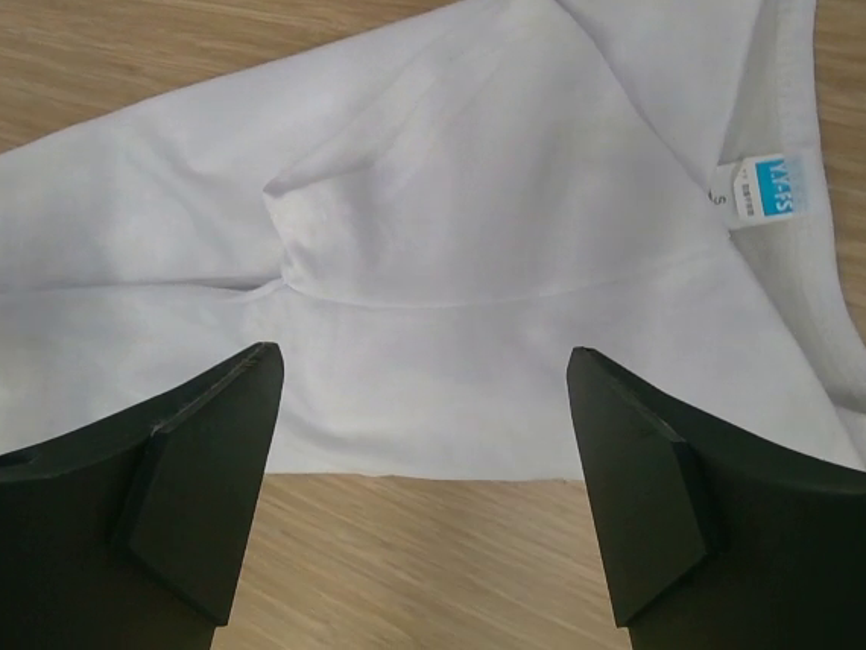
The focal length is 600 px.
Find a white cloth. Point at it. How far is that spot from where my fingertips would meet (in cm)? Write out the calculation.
Where the fingertips would meet: pixel (421, 356), depth ≈ 14.9 cm
White cloth: pixel (448, 198), depth ≈ 26.9 cm
Forward = object depth - fingertip depth = 26.9 - 14.9 = 12.0 cm
Right of the fingertips ≈ 1.0 cm
Down from the fingertips ≈ -5.7 cm
Total distance = √(forward² + right² + down²) = √(12.0² + 1.0² + (-5.7)²) = 13.3 cm
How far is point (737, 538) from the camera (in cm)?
6.7
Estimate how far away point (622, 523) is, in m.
0.107
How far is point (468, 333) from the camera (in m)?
0.273
